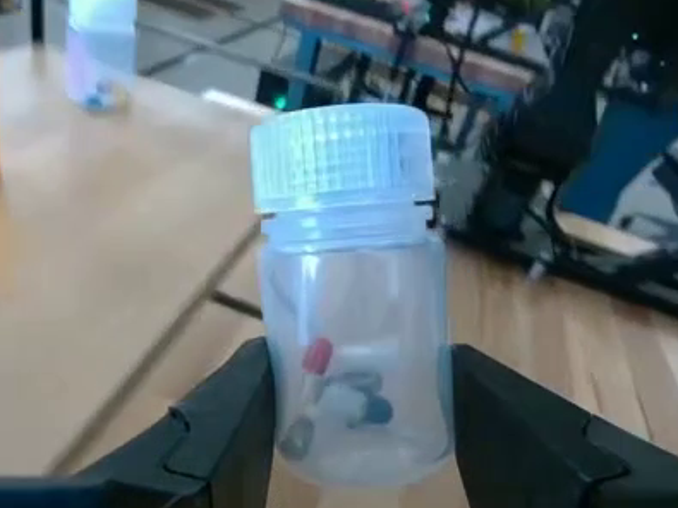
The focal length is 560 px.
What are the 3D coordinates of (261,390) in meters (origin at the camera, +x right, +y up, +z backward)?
(-0.012, -0.021, -0.086)

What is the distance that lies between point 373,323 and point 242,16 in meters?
4.66

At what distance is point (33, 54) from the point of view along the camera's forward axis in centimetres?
34.3

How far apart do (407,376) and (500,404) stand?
2.1cm

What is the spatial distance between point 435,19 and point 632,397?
136.1cm

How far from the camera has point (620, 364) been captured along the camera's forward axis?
48.6 centimetres

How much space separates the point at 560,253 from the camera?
582 millimetres

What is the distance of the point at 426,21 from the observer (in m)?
1.55

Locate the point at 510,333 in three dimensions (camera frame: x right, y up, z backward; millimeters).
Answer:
(147, -69, -482)

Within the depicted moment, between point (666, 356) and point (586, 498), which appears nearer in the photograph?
point (586, 498)

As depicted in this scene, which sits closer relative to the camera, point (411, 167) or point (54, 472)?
point (411, 167)

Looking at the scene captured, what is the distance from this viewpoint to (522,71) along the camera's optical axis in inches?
59.54

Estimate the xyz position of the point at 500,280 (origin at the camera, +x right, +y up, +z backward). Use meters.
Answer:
(0.158, -0.027, -0.550)

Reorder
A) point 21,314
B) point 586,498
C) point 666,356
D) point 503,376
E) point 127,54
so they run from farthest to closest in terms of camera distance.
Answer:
point 666,356 → point 127,54 → point 21,314 → point 503,376 → point 586,498

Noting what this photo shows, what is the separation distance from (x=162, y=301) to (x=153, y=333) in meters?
0.02

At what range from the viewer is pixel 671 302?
1.886 feet

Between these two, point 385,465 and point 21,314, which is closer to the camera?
point 385,465

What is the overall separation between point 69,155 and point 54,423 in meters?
0.15

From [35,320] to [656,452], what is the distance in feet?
0.52

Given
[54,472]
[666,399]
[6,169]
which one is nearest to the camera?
[54,472]

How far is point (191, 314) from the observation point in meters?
0.20

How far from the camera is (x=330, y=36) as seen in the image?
154.8cm

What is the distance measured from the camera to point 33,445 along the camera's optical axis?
0.427 ft
